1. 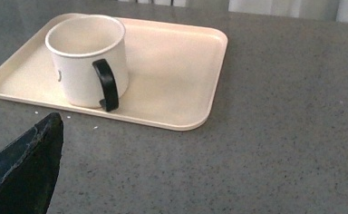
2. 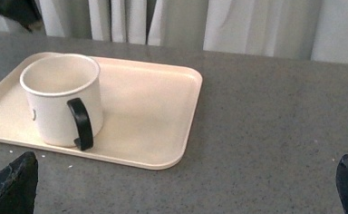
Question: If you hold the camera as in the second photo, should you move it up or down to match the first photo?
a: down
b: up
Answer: a

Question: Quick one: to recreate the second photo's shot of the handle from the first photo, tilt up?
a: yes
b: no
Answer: a

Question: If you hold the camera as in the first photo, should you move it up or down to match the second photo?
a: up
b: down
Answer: a

